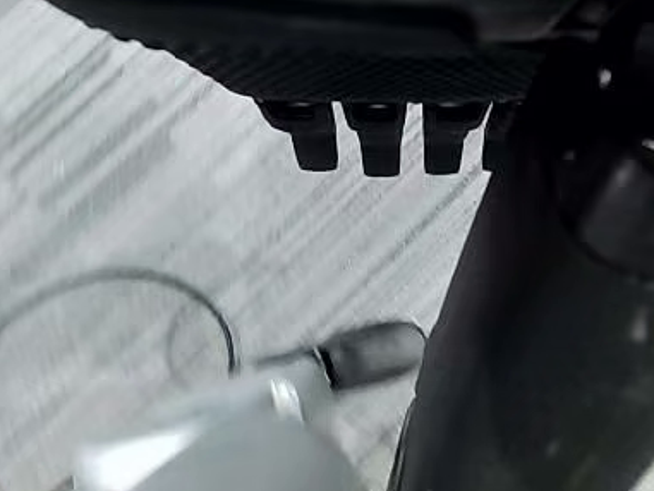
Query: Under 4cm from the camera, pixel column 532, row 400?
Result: No.
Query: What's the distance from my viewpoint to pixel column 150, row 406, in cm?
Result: 63.5cm.
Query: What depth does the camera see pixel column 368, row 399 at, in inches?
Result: 23.3in.
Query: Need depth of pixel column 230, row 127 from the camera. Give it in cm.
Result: 66.2cm.
